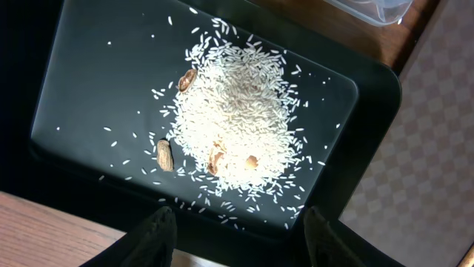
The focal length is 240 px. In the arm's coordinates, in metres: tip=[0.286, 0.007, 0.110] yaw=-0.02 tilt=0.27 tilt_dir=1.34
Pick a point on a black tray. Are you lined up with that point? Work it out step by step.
Black tray: pixel (115, 78)
Spot straight below the gripper: (230, 148)
Offset right in the picture: about -0.093 m
Offset up in the picture: about 0.057 m
Picture right, in the arm's axes = (cos(yaw), sin(yaw)) = (cos(-0.02), sin(-0.02)) = (1.000, -0.020)
Picture up, in the arm's axes = (-sin(yaw), cos(yaw)) = (0.020, 1.000)
Move = offset right * picture right + offset up * picture up = -0.093 * (1.000, -0.020) + 0.057 * (0.020, 1.000) = (-0.092, 0.059) m
Target = tip + move = (0.286, 0.007) + (-0.092, 0.059) = (0.194, 0.066) m
Length of the move = sqrt((-0.092)^2 + 0.059^2) = 0.109 m
Lined up (within 0.02 m)? 0.109 >= 0.02, so no
